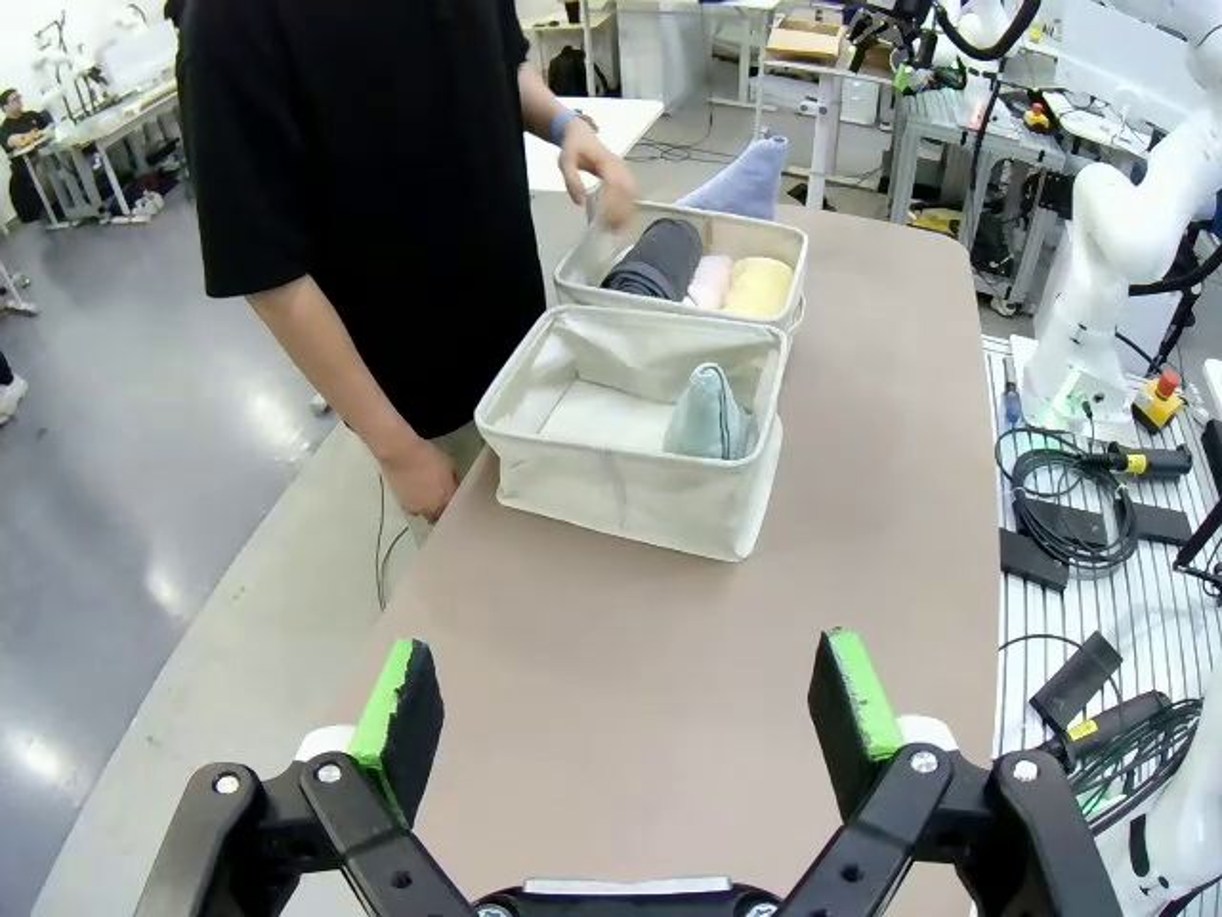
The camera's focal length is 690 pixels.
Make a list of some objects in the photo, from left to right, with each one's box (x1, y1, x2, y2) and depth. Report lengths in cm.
- white fabric storage basket: [475, 306, 789, 562], 81.5 cm
- black backpack: [548, 46, 619, 97], 360.7 cm
- white fabric storage basket: [554, 203, 808, 334], 86.6 cm
- dark gray rolled cloth: [601, 218, 703, 302], 79.1 cm
- light teal folded cloth: [663, 363, 756, 460], 58.7 cm
- blue-gray cloth: [678, 136, 789, 222], 99.2 cm
- pink rolled cloth: [684, 254, 735, 311], 85.4 cm
- yellow rolled cloth: [724, 258, 794, 319], 82.8 cm
- cardboard box: [768, 15, 846, 65], 192.7 cm

